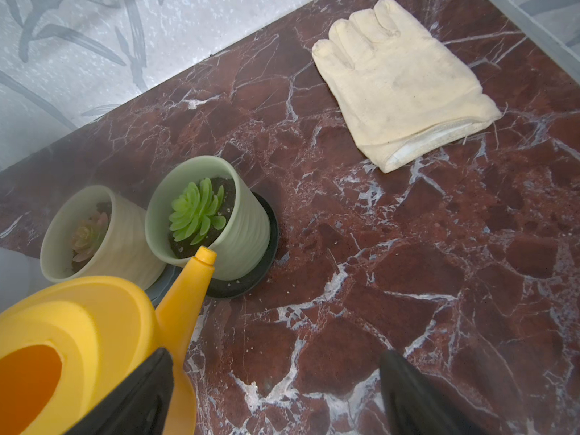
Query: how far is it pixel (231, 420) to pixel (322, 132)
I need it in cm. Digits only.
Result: 32.2
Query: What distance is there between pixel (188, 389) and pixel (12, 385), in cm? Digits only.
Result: 8.7
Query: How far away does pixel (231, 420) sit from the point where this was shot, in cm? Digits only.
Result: 23.6
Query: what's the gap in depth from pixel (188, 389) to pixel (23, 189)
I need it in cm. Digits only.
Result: 35.9
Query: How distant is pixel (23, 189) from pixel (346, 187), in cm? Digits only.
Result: 68.1
